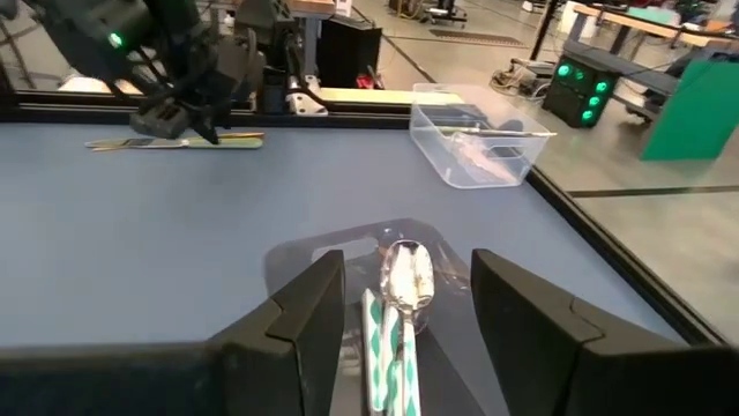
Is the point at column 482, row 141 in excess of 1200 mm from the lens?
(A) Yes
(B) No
(B)

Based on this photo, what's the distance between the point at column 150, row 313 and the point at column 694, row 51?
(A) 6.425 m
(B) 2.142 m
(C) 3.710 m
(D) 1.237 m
(C)

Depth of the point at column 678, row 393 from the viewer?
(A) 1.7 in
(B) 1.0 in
(A)

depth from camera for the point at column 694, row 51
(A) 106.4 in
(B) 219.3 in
(A)

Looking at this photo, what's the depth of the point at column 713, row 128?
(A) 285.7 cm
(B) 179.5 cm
(A)

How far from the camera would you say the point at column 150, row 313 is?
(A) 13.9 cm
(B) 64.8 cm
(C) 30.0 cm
(C)

